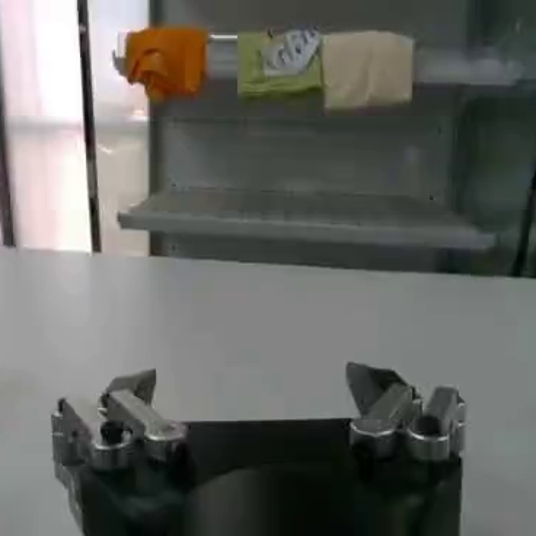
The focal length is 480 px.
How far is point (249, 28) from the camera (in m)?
1.406
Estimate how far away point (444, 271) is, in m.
1.479
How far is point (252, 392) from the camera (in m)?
0.344
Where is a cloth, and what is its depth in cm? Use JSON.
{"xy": [364, 56], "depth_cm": 103.3}
